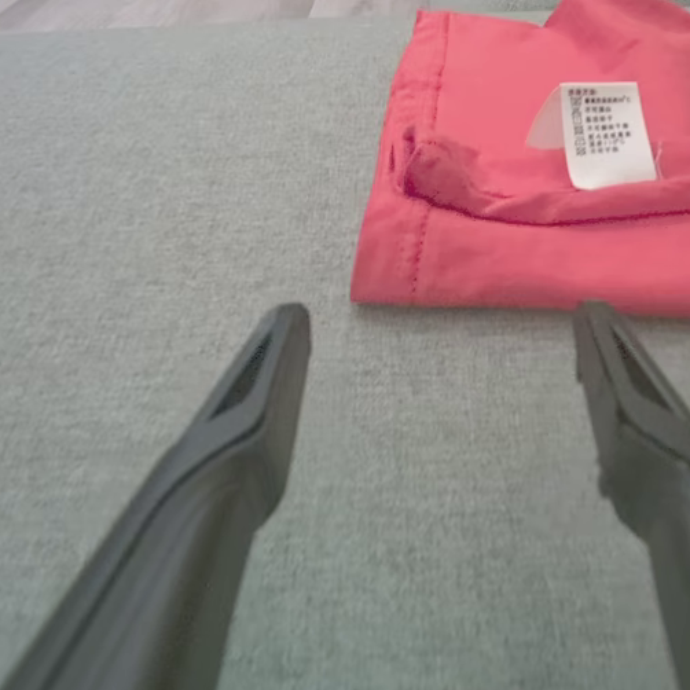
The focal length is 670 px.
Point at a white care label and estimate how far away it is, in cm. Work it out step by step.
Position in the image: (605, 136)
Edges: (598, 83), (613, 185)
Span in pixels = √((613 − 598)² + (185 − 83)²) = 103 px
Actual span ≈ 3.3 cm
Depth = focal length × actual span / span in pixels = 670 × 3.3 / 103 = 21.5 cm
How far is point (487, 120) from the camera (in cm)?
25.4
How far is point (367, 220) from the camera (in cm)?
18.6
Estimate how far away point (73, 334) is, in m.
0.177
